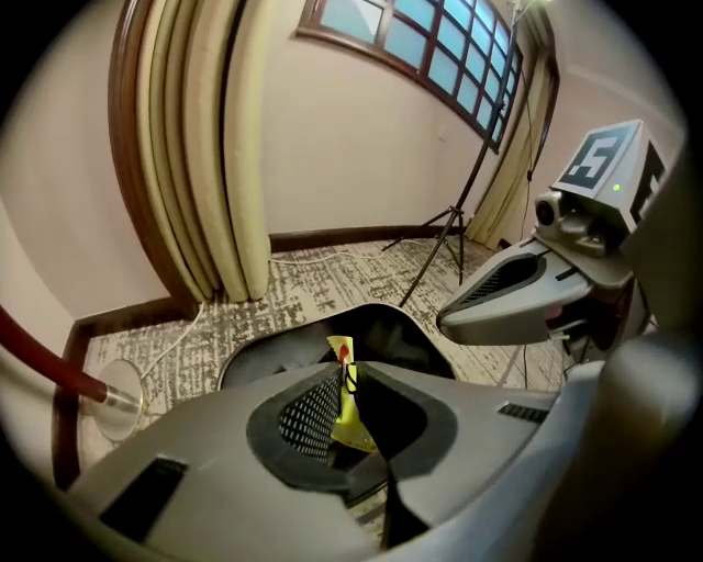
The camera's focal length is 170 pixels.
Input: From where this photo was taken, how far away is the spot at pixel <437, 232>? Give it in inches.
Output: 51.1 in
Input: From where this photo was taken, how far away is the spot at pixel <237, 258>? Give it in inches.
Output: 17.3 in
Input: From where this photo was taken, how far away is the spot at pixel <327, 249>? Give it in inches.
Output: 34.8 in
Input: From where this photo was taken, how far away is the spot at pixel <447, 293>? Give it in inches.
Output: 32.3 in
